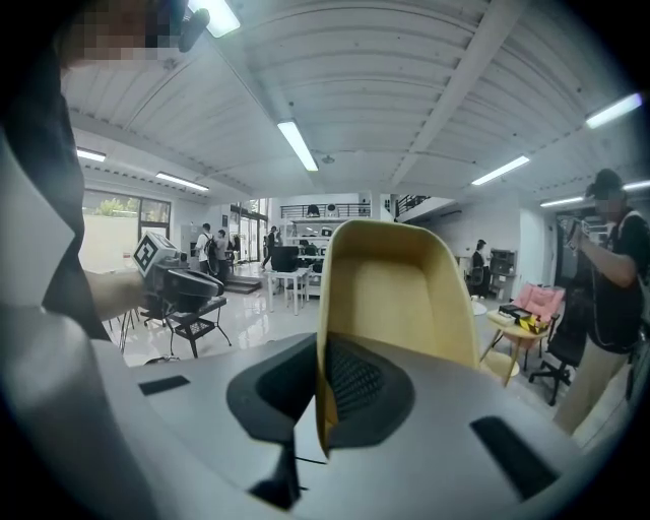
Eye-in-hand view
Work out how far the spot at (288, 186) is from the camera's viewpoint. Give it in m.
3.93
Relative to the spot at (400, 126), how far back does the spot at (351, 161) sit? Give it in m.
1.14
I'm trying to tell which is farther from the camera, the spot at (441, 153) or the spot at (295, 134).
spot at (441, 153)
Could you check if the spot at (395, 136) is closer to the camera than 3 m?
Yes
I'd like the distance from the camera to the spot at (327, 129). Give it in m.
1.79
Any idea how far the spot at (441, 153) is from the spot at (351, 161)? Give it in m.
1.65
